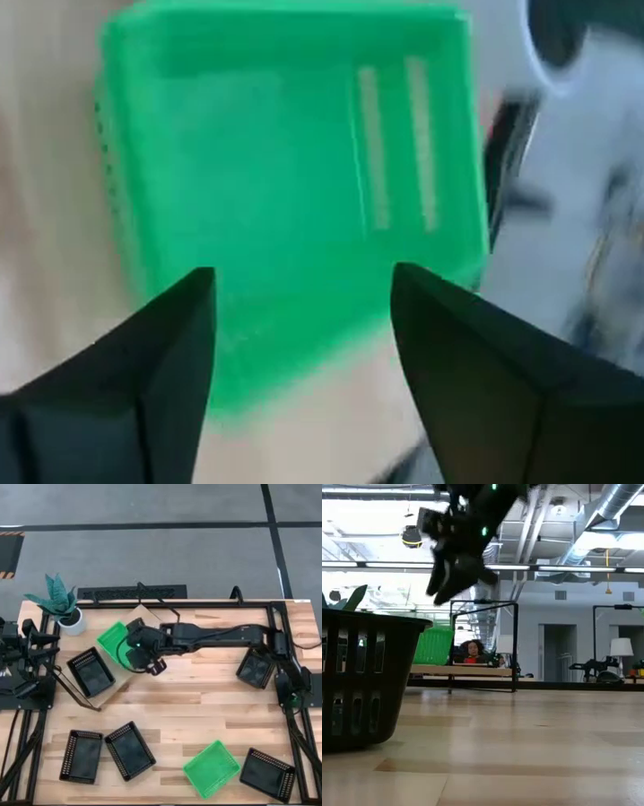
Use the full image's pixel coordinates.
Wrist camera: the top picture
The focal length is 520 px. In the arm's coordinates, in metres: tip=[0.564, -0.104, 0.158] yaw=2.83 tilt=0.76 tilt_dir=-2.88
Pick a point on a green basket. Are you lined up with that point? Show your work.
Green basket: at (291, 149)
Where the gripper would land, going straight down: (80, 250)
Error right in the image ~ 0.092 m
Error up in the image ~ 0.046 m
Image right, in the arm's axes = (cos(yaw), sin(yaw)) = (cos(2.83), sin(2.83)) = (-0.952, 0.307)
Image up, in the arm's axes = (-sin(yaw), cos(yaw)) = (-0.307, -0.952)
Move = error right * image right + error up * image up = 0.092 * (-0.952, 0.307) + 0.046 * (-0.307, -0.952) = (-0.102, -0.016) m
Target = tip + move = (0.564, -0.104) + (-0.102, -0.016) = (0.462, -0.120) m
Distance to move = sqrt((-0.102)**2 + (-0.016)**2) = 0.103 m
Lined up (within 0.02 m)? 0.103 >= 0.02, so no
